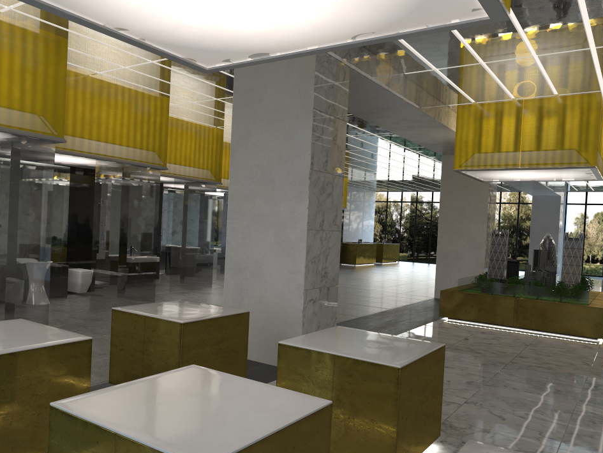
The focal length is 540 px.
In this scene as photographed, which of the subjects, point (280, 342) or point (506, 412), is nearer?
point (280, 342)

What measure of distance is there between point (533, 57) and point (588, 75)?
1.90 m

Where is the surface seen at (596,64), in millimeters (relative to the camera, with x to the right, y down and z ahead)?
(5737, -3235, 12645)

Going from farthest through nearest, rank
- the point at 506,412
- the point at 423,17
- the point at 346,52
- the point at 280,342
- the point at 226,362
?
the point at 346,52
the point at 506,412
the point at 226,362
the point at 280,342
the point at 423,17

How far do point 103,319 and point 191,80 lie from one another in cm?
622

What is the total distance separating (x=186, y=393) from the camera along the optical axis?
3815 millimetres

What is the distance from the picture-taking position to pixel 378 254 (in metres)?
44.0

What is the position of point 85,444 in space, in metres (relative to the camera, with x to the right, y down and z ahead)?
(-1.31, 1.34, 3.12)

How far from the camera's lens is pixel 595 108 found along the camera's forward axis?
14.8 m

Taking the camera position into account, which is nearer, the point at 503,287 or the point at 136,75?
the point at 136,75

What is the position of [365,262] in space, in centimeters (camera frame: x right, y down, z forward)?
(437, 260, 4090)

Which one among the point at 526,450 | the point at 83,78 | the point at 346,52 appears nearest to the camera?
the point at 526,450

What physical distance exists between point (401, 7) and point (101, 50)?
8153 millimetres

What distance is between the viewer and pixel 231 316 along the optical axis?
7517 mm

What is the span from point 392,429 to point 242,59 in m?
3.97

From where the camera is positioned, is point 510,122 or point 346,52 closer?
point 346,52

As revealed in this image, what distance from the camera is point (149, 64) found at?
1191 cm

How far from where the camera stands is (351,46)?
5.46m

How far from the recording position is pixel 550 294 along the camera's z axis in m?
15.7

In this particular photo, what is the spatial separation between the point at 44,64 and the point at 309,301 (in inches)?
259

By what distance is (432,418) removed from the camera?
251 inches

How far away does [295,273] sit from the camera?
30.7 ft

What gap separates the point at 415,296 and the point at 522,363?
35.1ft
